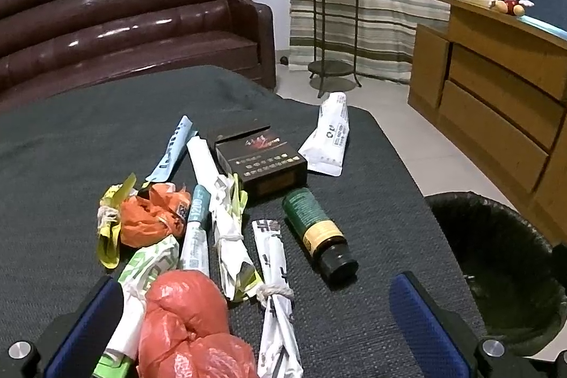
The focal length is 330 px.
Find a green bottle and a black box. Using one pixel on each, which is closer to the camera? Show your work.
Green bottle: pixel (317, 235), depth ≈ 18.3 cm
Black box: pixel (261, 160), depth ≈ 24.8 cm
Depths: 18.3 < 24.8
Closer: green bottle
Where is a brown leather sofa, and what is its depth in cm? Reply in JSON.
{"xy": [111, 31], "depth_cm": 168.6}
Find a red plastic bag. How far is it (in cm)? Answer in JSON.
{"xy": [197, 369], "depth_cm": 10.7}
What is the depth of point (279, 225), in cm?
20.0
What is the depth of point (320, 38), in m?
1.923
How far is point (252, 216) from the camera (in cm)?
22.9
